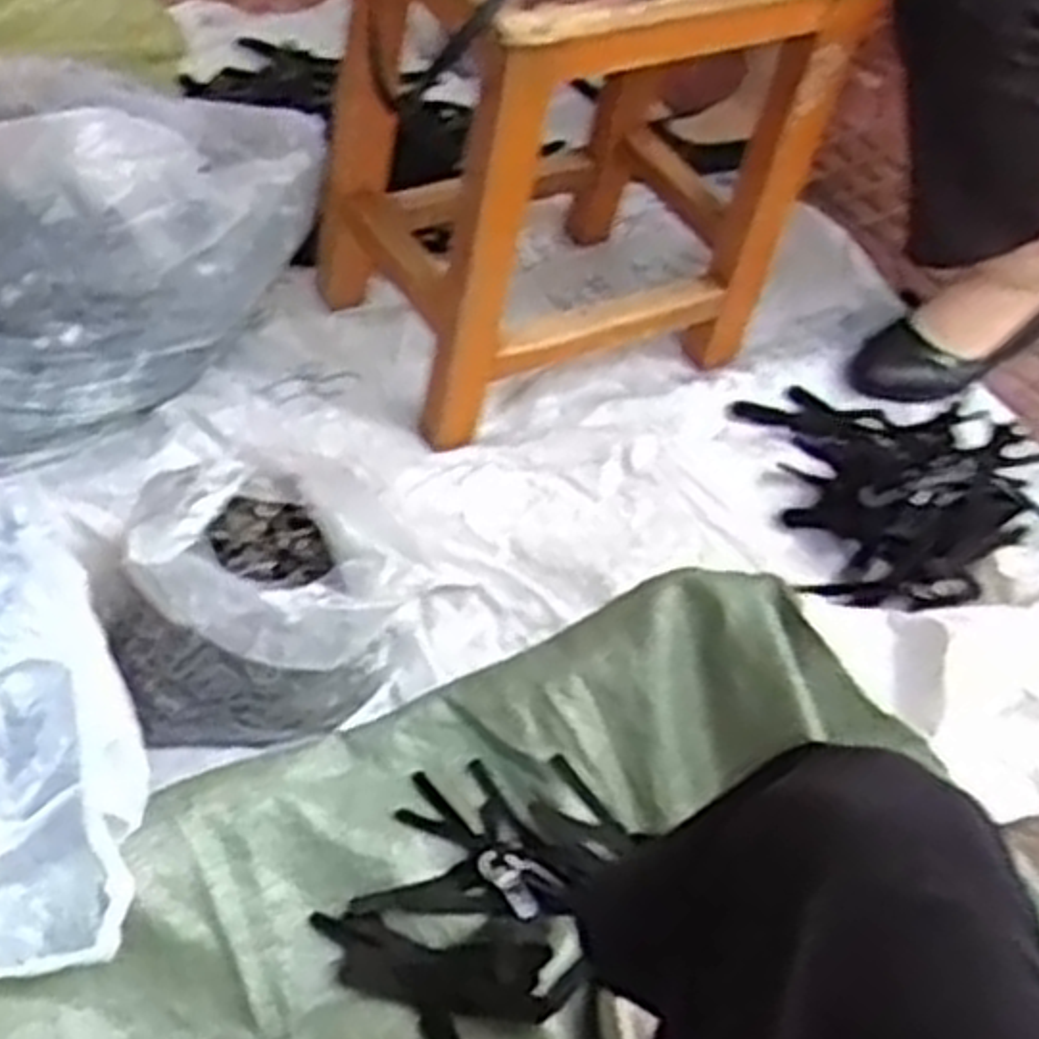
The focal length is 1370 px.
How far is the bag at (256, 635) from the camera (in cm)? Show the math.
Edges: (105, 622), (415, 622)
Physical span ≈ 20.7 cm
Apparent span = 415 - 105 = 310 px
Distance = focal length * physical span / apparent span = 1370 * 20.7 / 310 = 91.5 cm
